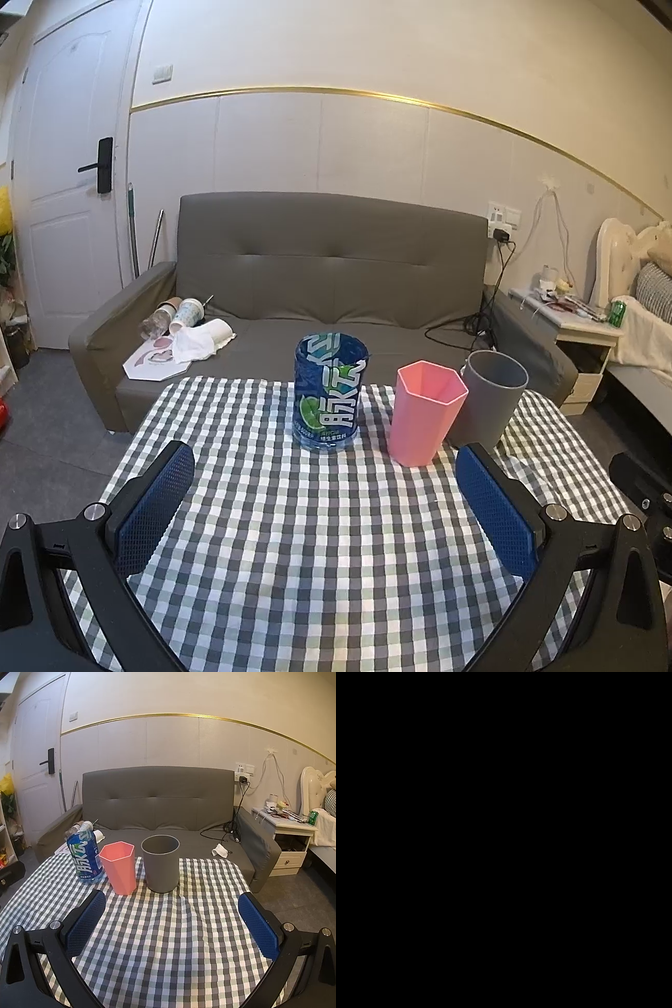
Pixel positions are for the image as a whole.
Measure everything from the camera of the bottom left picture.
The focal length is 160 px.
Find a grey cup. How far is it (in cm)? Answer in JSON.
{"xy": [161, 863], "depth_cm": 27.3}
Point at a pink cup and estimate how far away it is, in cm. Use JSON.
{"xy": [119, 867], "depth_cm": 26.7}
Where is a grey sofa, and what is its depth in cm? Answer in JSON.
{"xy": [157, 806], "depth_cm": 107.9}
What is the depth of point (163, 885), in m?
0.303
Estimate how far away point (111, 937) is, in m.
0.217
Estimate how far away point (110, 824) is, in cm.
112.4
